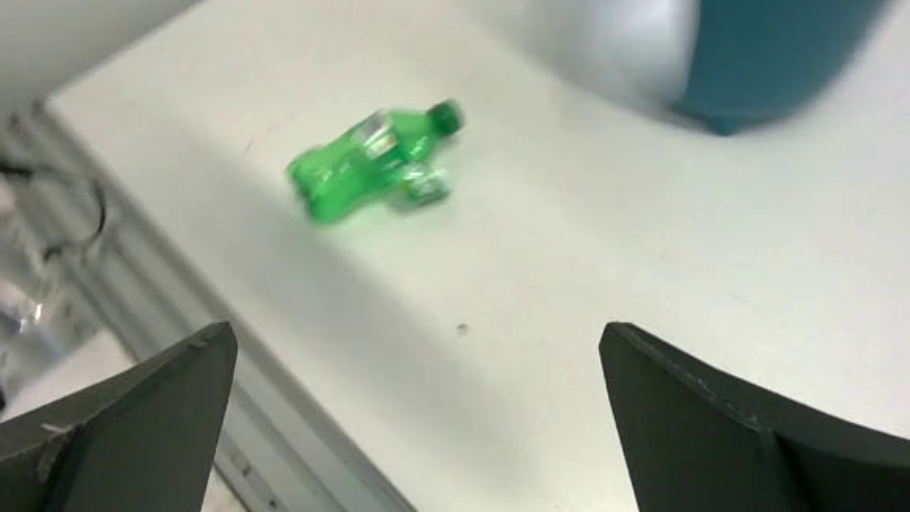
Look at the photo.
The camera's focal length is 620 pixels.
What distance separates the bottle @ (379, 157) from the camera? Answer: Roughly 51.4 cm
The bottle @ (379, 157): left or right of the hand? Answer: Left
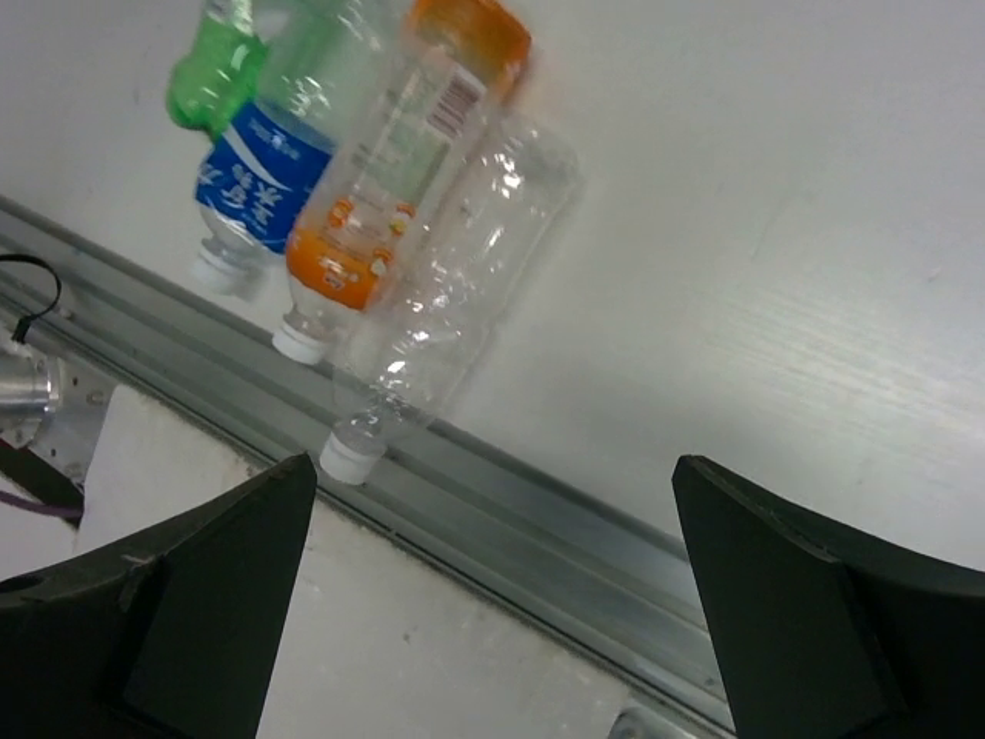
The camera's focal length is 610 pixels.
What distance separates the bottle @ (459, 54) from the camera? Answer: Roughly 29.4 cm
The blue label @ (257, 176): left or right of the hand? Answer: Left
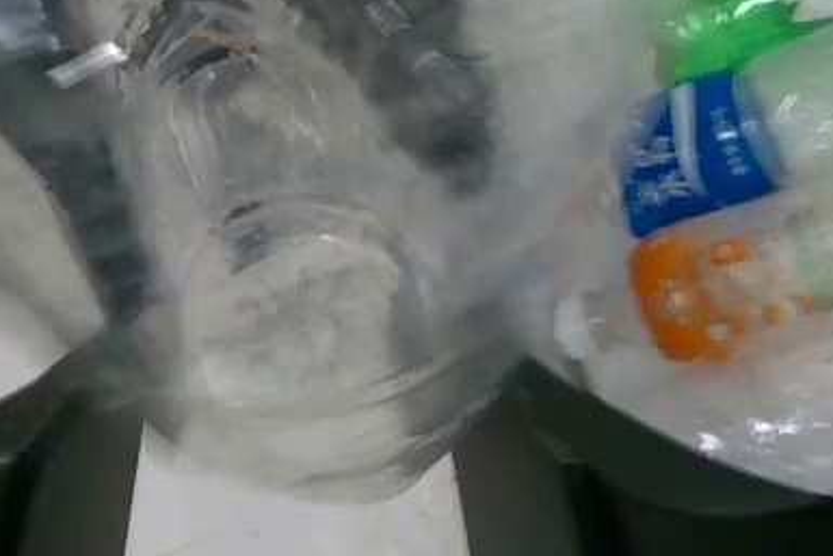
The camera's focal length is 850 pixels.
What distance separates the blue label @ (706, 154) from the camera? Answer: Roughly 37.3 cm
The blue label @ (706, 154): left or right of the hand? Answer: Right
